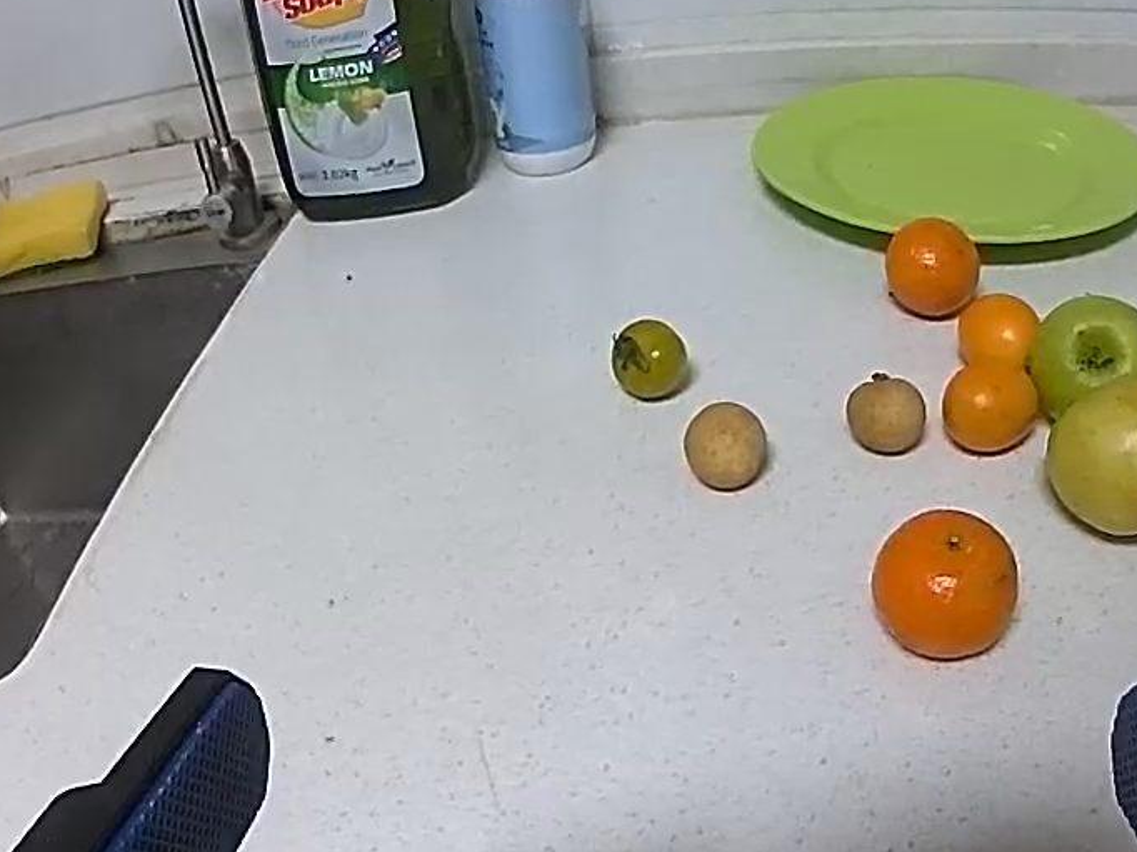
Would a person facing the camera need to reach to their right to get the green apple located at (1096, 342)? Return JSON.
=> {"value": "no"}
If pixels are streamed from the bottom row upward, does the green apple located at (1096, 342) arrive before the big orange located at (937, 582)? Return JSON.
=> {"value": "no"}
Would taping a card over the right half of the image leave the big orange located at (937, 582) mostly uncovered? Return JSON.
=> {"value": "no"}
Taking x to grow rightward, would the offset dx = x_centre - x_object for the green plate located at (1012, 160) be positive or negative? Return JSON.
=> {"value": "negative"}
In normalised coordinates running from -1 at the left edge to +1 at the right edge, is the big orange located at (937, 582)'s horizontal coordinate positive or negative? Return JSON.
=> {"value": "positive"}
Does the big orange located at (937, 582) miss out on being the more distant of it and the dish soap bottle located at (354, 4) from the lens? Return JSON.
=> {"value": "yes"}
